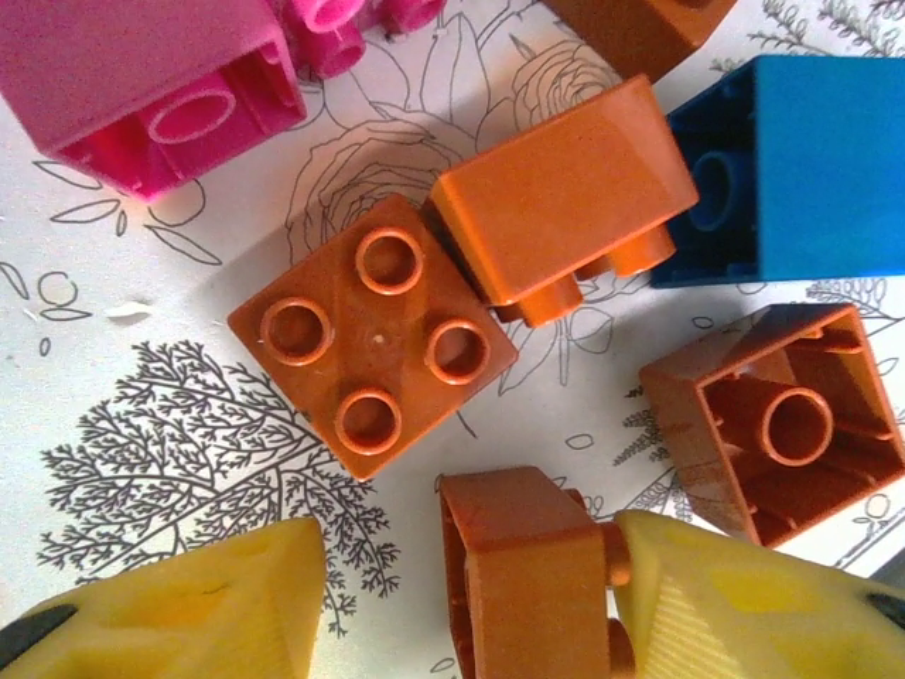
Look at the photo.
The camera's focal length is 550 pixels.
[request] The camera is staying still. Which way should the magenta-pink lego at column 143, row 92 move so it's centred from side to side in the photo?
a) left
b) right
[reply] b)
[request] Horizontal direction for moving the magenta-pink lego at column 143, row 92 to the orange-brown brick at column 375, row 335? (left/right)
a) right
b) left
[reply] a)
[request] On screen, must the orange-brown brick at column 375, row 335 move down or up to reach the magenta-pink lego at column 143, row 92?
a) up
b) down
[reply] a)
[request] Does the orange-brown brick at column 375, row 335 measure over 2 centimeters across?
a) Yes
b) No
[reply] a)
